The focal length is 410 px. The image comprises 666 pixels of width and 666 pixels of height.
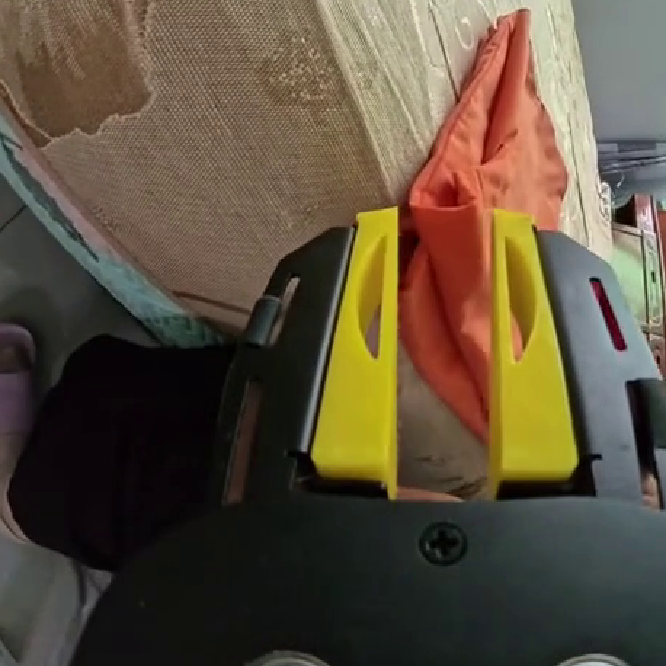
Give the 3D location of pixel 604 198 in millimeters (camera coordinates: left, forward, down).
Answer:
(-1588, 1964, -744)

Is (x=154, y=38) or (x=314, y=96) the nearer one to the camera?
(x=154, y=38)

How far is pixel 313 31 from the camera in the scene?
16.5cm

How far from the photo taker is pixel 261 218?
21.8cm

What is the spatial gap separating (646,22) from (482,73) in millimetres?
2722

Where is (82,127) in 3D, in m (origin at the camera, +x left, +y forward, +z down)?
(0.138, 0.181, -0.094)

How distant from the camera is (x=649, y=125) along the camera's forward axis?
2.084 metres

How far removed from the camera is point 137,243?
255 mm

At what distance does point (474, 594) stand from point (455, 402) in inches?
12.03

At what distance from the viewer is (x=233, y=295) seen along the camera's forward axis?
0.270 m

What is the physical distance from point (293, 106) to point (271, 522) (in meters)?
0.182

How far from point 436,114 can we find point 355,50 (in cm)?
9.5

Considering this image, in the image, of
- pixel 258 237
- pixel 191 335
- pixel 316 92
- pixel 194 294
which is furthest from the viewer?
pixel 191 335

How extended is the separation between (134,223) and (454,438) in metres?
0.351

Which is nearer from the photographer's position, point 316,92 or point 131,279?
point 316,92

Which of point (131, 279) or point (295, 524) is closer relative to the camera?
point (295, 524)

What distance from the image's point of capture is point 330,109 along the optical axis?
19.0 cm

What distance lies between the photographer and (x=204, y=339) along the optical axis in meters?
0.375

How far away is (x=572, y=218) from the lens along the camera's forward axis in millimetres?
954

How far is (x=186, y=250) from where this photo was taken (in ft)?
0.806

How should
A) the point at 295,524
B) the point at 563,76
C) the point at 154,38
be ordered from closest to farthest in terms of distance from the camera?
the point at 295,524 < the point at 154,38 < the point at 563,76

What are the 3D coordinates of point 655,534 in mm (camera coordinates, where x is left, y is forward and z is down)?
(-43, 46, 33)

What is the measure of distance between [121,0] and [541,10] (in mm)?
939
